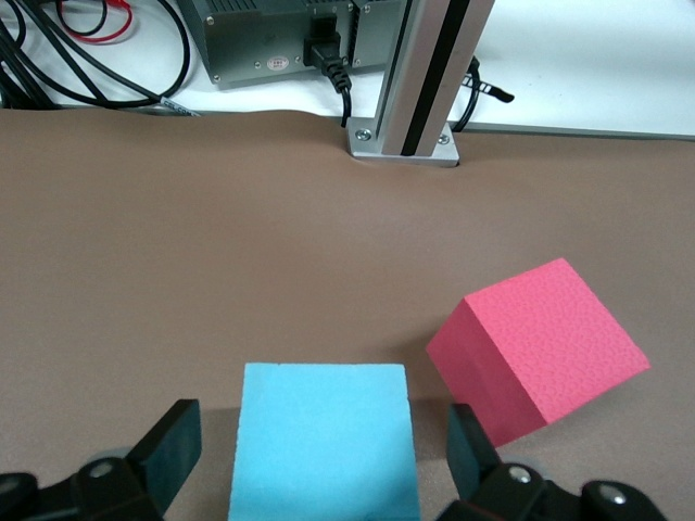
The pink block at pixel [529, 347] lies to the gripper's right.
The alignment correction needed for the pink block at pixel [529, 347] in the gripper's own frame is 3.3 inches right and 1.1 inches up.
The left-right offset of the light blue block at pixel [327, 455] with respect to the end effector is 0.1 inches right.
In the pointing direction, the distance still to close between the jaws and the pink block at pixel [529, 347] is 0.5 inches.
